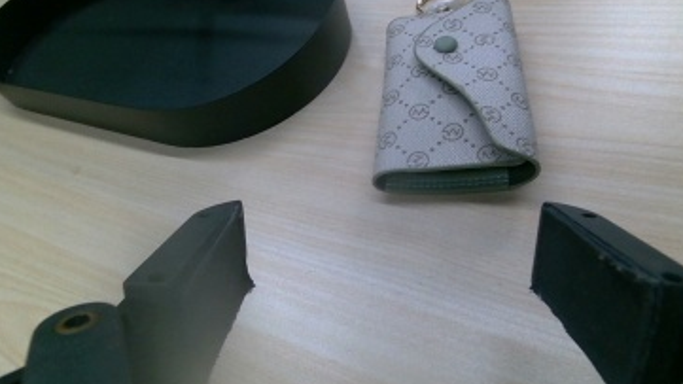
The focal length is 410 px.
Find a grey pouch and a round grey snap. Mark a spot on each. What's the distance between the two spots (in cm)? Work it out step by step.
Grey pouch: at (455, 144), depth ≈ 16.2 cm
Round grey snap: at (443, 44), depth ≈ 18.4 cm
Difference in the image plane ≈ 4.8 cm
Depth difference = 18.4 − 16.2 = 2.2 cm
Total distance = √(difference in the image plane² + depth difference²) = √(4.8² + 2.2²) = 5.3 cm
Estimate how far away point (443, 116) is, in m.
0.170
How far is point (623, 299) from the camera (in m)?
0.068
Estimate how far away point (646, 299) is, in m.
0.063
